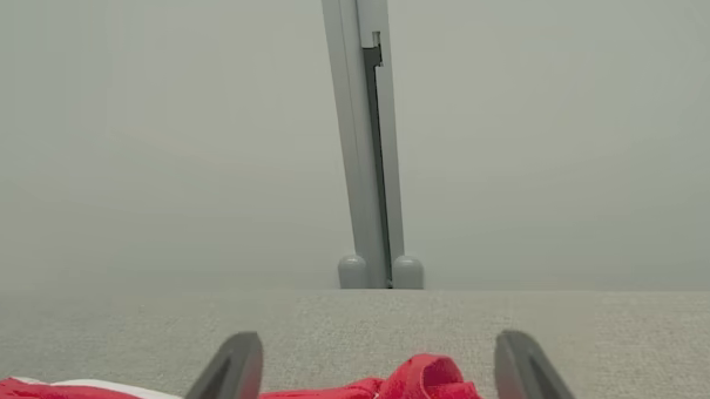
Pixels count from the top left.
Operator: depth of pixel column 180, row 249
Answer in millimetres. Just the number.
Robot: 806
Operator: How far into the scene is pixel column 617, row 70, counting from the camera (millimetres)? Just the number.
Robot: 609
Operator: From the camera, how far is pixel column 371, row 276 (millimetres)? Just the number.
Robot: 766
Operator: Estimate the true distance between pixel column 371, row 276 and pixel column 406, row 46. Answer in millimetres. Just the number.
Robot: 290
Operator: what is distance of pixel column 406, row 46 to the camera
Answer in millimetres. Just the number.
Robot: 648
